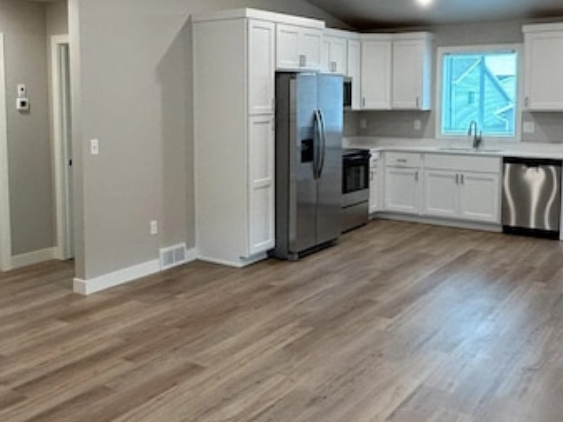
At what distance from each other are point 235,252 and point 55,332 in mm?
1952

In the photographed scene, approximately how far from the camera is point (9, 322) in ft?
14.2

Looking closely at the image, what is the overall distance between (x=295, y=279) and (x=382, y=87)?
354cm

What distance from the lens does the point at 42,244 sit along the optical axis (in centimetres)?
594

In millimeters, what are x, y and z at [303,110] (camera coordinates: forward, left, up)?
(5855, -202, 937)

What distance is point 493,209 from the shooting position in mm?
7283

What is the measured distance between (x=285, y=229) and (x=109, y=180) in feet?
5.85

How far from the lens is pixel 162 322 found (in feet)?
14.3

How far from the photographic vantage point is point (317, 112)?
19.7ft

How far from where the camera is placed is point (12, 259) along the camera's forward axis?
5.66m

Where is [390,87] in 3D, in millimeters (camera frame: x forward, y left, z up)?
(8020, -1370, 1572)

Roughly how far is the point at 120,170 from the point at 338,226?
8.32ft

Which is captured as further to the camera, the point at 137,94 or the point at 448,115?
the point at 448,115

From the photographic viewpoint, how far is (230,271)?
5.64 m

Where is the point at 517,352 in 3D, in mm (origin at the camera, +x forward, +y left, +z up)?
(4018, -1406, -838)

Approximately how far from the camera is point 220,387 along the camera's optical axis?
136 inches

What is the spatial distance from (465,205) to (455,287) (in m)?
2.36

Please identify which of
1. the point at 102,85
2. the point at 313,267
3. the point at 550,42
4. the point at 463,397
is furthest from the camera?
the point at 550,42

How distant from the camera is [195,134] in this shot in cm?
574

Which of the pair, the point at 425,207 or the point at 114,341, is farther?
the point at 425,207

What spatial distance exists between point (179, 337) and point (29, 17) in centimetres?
329

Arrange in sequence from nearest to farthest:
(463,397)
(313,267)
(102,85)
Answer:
1. (463,397)
2. (102,85)
3. (313,267)

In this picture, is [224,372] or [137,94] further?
[137,94]
